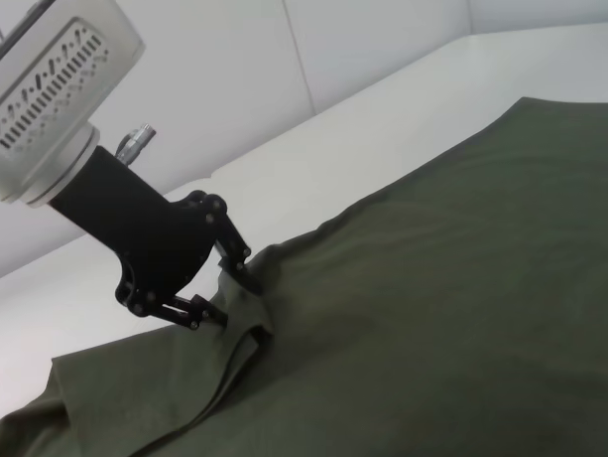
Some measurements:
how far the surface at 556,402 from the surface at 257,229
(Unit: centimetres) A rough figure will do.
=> About 36 centimetres, straight-line.
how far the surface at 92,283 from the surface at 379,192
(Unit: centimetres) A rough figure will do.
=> About 30 centimetres, straight-line.
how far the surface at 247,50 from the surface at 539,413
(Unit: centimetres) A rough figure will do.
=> About 69 centimetres, straight-line.
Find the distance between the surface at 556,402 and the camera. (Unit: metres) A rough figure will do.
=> Its depth is about 0.30 metres.
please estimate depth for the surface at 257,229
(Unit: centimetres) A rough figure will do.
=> It's 61 centimetres away.
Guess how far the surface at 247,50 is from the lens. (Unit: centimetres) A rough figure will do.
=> That's 86 centimetres.
